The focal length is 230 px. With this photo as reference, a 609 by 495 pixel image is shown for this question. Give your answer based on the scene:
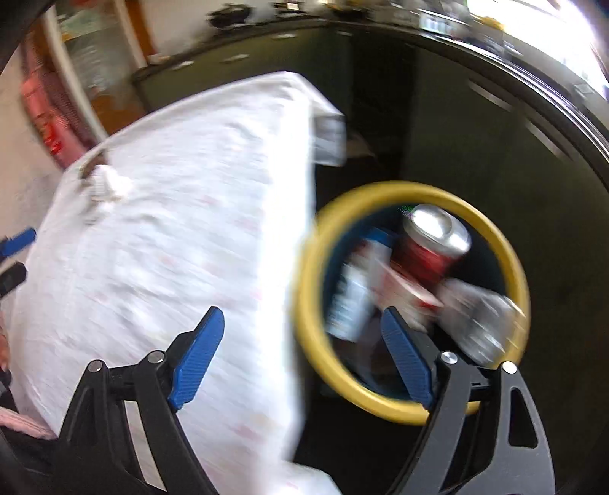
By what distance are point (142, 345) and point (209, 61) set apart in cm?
154.2

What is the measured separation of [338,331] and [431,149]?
708 millimetres

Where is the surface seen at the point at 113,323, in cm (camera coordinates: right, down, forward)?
(-16.2, 6.4, 14.5)

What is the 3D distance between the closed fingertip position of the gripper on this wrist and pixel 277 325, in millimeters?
23

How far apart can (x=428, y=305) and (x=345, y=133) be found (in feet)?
4.665

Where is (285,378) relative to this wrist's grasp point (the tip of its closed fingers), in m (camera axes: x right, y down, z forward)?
(-0.012, 0.047, 0.006)

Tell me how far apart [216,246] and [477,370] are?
179 mm

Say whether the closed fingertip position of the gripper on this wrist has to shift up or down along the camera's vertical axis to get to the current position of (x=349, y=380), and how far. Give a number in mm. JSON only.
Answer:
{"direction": "down", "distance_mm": 58}

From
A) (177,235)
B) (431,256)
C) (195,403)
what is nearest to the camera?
(195,403)

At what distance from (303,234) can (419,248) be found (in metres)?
0.118

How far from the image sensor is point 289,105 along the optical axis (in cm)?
28.7

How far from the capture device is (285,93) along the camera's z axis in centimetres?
30.8

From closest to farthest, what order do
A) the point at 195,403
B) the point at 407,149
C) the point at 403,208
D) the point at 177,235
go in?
the point at 195,403, the point at 177,235, the point at 403,208, the point at 407,149

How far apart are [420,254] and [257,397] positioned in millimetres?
199

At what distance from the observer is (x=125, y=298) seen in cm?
15.7

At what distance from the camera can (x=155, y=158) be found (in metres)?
0.271

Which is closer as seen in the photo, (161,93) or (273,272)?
(273,272)

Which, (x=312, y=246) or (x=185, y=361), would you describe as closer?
(x=185, y=361)

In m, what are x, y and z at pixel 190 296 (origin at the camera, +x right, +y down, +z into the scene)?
(-0.079, 0.034, 0.151)

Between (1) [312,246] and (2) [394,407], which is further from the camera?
(1) [312,246]

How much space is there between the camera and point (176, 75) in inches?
39.19

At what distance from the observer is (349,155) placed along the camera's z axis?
4.077ft

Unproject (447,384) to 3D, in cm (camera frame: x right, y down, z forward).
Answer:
(4.7, 4.4, 5.6)

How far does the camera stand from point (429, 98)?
53.1 cm

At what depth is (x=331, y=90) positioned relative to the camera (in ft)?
4.254

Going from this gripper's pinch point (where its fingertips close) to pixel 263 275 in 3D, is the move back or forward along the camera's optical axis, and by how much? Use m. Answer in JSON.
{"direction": "forward", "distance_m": 0.025}

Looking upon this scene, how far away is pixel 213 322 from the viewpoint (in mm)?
102
